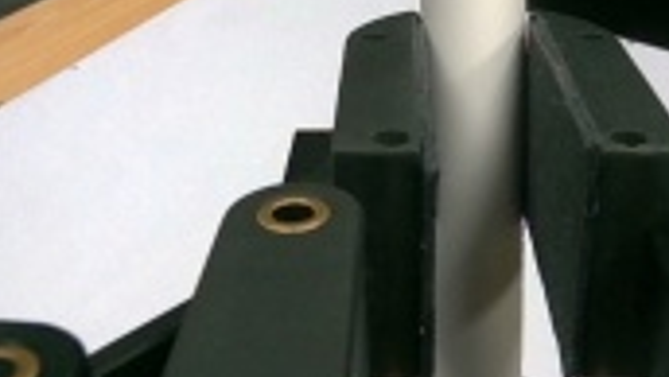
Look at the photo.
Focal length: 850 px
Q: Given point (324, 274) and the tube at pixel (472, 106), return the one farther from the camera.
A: The tube at pixel (472, 106) lies farther out.
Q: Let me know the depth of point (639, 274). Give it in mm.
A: 81 mm or so.
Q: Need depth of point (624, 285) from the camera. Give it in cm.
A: Roughly 8.2 cm.
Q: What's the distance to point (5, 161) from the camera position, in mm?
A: It's roughly 401 mm from the lens.
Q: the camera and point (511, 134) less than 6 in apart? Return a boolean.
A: true
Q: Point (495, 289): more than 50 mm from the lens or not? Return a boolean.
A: true
